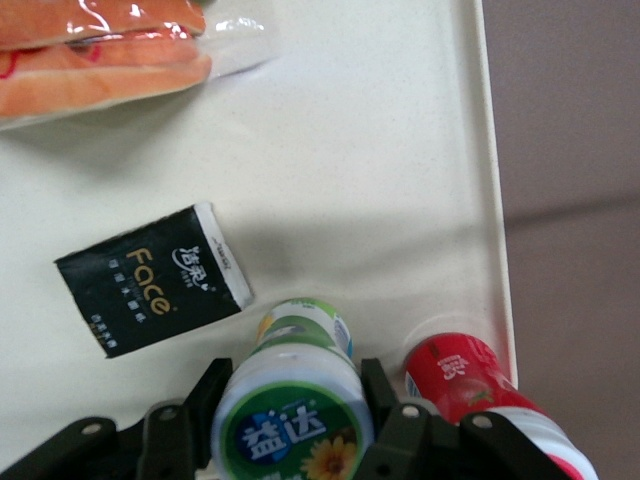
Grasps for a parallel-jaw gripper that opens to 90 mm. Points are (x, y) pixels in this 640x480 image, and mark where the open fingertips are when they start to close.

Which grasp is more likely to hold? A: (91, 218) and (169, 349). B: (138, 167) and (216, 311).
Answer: A

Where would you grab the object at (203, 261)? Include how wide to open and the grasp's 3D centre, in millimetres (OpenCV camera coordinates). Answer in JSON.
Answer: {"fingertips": [[133, 204], [198, 337]], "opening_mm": 76, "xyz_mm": [-80, 17, 196]}

